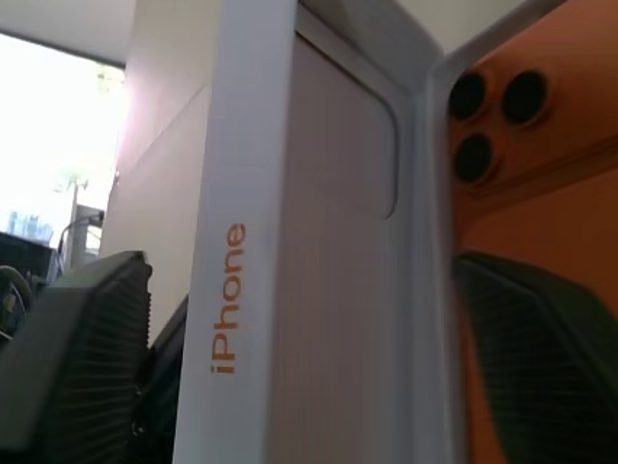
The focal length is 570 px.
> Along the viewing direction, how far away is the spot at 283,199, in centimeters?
Around 11.3 cm.
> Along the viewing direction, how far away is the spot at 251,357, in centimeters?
Around 10.3 cm.
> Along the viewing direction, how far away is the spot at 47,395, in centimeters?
Around 5.8 cm.
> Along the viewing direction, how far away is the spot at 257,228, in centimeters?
Around 11.1 cm.
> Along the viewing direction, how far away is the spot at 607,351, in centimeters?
Around 6.9 cm.
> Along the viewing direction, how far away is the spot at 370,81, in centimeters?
Around 16.8 cm.
